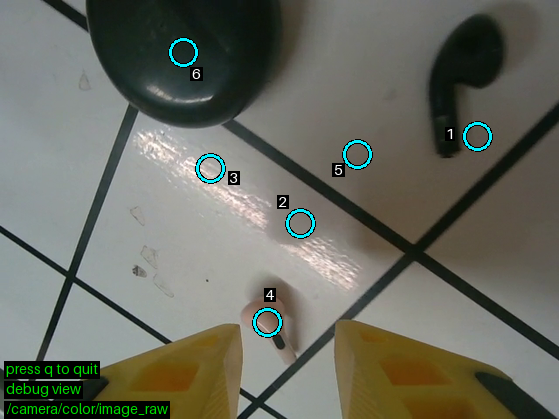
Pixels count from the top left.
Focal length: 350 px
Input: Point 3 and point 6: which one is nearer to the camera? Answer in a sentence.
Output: In this photo, of point 3 and point 6, the one closer to the camera is point 6.
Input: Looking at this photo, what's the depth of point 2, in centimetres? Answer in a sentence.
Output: Relative to the camera, point 2 sits at a depth of 11.3 cm.
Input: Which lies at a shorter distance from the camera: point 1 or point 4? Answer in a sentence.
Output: The nearer to the camera, of point 1 and point 4, is point 1.
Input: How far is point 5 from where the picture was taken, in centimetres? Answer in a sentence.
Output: The z-distance from the camera to point 5 is 10.0 cm.
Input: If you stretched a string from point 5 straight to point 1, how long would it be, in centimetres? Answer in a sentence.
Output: Between point 5 and point 1, the distance is 3.1 cm.
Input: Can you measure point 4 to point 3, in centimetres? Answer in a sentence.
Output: The vector from point 4 to point 3 has a length of 5.6 cm.
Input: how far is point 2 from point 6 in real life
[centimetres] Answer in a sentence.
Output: The vector from point 6 to point 2 has a length of 6.0 cm.
